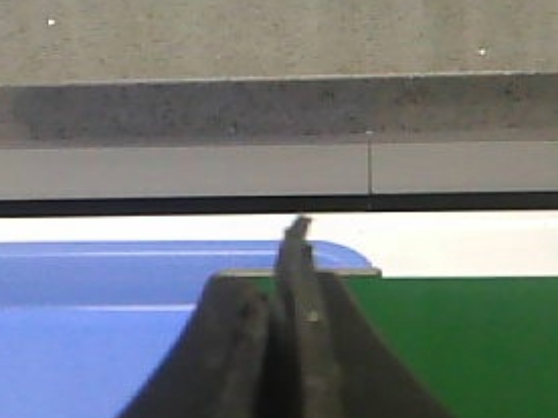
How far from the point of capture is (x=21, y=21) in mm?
697

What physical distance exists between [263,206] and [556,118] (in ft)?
0.625

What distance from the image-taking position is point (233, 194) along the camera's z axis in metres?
0.637

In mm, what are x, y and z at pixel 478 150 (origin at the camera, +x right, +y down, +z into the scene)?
(122, -36, 610)

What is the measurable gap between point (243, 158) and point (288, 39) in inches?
3.41

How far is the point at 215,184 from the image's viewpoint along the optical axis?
0.633 meters

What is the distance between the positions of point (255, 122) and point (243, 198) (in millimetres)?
60

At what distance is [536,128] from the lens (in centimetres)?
59.2

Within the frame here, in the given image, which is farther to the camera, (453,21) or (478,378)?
(453,21)

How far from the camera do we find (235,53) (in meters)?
0.623

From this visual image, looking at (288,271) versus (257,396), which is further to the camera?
(288,271)

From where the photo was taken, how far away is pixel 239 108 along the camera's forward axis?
23.45 inches

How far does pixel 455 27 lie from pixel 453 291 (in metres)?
0.263

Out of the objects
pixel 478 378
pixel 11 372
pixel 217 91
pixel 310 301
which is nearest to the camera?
pixel 310 301

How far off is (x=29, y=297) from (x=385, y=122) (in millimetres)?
229

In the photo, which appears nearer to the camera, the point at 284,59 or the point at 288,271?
the point at 288,271

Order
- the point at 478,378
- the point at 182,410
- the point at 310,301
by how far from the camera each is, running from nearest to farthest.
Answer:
the point at 182,410 → the point at 310,301 → the point at 478,378

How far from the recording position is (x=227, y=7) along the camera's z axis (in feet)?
2.306

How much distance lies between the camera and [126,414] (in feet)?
0.278

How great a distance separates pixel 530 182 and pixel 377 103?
0.113m

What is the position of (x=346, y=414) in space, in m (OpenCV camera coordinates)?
(0.005, 0.017, 0.082)

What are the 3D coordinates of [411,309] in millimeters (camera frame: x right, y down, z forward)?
(56, 42, 426)

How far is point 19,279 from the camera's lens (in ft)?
1.789
